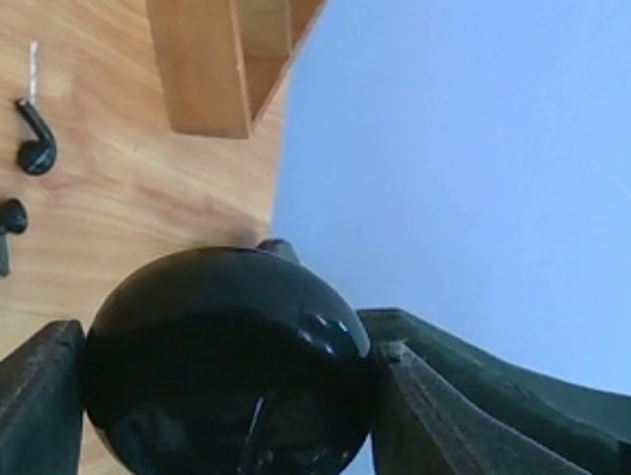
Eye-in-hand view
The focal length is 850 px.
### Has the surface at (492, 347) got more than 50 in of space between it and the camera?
no

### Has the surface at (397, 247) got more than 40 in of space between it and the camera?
no

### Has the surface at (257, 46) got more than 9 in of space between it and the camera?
yes

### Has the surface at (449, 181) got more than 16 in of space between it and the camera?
yes

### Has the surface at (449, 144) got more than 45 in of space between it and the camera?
no

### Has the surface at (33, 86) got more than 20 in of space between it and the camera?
no

